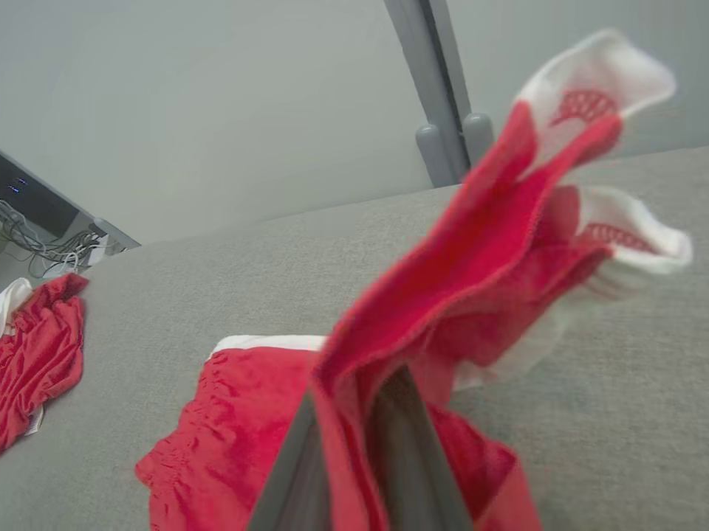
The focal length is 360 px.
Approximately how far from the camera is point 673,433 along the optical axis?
13.8cm

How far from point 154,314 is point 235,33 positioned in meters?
0.399

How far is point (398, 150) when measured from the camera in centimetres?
61.4

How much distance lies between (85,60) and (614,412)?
2.694ft

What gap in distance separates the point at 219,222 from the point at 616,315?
0.871 m

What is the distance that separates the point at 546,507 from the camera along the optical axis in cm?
14.0

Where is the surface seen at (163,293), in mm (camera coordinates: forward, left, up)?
(387, 204, -30)

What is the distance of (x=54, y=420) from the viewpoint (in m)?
0.334

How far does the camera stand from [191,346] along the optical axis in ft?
0.992

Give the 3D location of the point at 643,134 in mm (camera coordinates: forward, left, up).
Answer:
(488, -386, 175)

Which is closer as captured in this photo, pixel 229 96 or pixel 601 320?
pixel 601 320

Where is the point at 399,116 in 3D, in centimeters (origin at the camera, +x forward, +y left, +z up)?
(56.6, -6.8, 22.3)

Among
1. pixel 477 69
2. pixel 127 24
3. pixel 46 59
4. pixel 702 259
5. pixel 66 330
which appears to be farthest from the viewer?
pixel 46 59

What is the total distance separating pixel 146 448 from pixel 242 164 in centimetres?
57.6

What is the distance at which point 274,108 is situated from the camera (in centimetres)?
60.3

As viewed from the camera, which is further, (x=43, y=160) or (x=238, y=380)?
(x=43, y=160)

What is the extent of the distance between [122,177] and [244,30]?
0.524 meters

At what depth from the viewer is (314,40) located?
1.651 feet

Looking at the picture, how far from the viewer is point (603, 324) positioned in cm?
17.7

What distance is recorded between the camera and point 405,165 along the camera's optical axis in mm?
636

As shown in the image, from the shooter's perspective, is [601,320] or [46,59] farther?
[46,59]

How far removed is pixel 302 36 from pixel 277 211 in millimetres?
379

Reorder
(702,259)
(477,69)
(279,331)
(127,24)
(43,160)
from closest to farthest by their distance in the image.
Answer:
(702,259)
(279,331)
(477,69)
(127,24)
(43,160)
